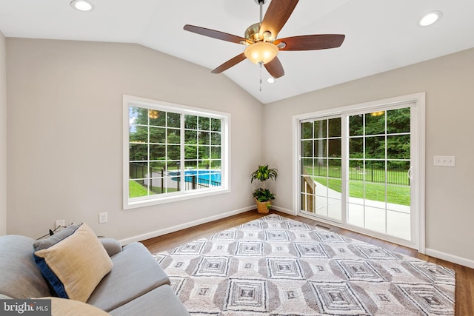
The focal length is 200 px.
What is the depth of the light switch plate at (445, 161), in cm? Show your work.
Opposite edges: (433, 161), (455, 161)
Actual size ≈ 26.9 cm
Size in the image = 455 − 433 = 22 px
Distance = focal length × actual size ÷ size in the image = 200 × 26.9 ÷ 22 = 244.5 cm
